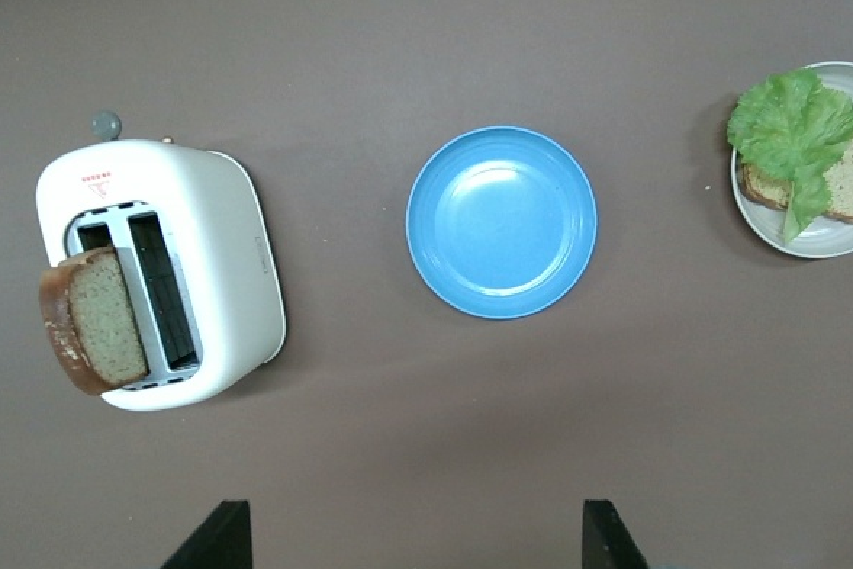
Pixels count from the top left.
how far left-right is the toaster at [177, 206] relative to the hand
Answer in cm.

21.1 cm left

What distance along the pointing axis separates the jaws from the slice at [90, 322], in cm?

24.6 cm

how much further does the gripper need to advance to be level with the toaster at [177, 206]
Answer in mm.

293 mm

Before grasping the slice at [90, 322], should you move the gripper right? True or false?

False

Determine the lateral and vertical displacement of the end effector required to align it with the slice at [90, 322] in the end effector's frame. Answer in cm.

25.6 cm left / 2.3 cm up

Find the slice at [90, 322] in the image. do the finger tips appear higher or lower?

Lower

